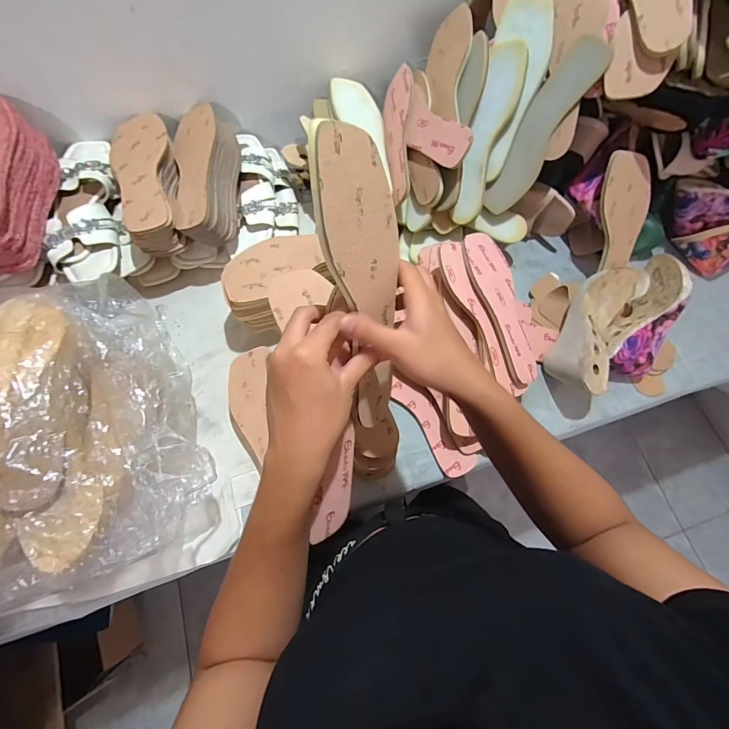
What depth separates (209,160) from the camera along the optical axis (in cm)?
56.7

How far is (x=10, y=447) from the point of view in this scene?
0.334 m

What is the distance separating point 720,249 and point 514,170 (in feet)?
1.348

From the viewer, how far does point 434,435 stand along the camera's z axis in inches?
22.13

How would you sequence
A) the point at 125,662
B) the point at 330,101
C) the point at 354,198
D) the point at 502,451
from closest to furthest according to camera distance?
the point at 354,198 < the point at 502,451 < the point at 330,101 < the point at 125,662

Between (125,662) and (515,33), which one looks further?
(125,662)

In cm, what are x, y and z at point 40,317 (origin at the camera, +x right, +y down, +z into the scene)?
(-34.4, -5.0, 39.7)

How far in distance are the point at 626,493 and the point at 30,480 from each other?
165.5cm

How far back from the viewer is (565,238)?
0.713m

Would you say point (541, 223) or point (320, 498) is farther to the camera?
point (541, 223)

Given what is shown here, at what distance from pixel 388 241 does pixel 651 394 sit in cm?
56.0

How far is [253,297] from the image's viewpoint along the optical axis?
0.519 meters

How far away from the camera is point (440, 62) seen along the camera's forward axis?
1.947 feet

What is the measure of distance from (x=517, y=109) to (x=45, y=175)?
71.2cm

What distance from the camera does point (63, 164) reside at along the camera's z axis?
597 mm

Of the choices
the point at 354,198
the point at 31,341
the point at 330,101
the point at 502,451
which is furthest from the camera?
the point at 330,101

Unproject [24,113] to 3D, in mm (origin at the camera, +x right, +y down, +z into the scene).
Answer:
(-519, -384, 569)

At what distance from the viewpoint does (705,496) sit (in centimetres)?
131.4

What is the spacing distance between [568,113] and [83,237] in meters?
0.735

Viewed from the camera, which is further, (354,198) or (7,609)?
(7,609)

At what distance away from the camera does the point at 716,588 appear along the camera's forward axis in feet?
0.763

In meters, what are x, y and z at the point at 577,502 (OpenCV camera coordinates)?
(0.175, 0.113, 0.304)

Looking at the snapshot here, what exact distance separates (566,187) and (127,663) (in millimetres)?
1563
